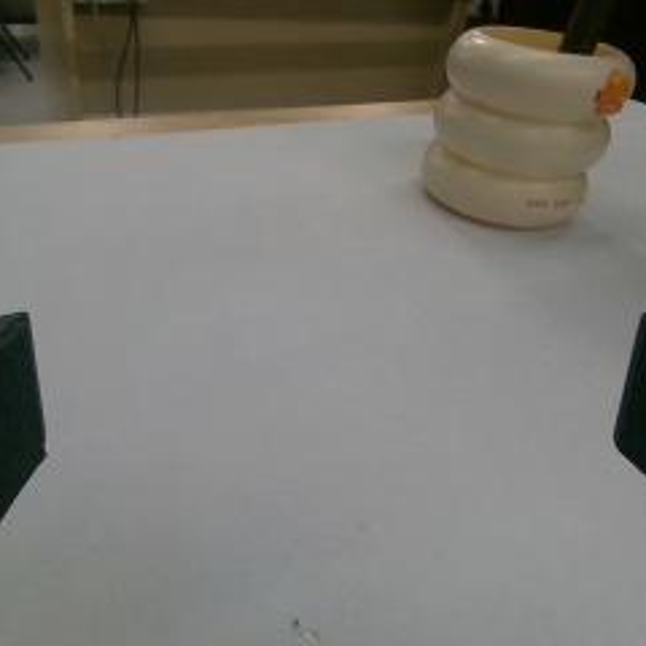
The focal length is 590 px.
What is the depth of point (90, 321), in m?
0.246
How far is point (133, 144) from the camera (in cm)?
41.4
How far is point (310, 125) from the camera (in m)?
0.489
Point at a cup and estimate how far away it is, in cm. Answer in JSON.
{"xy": [528, 100], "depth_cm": 31.0}
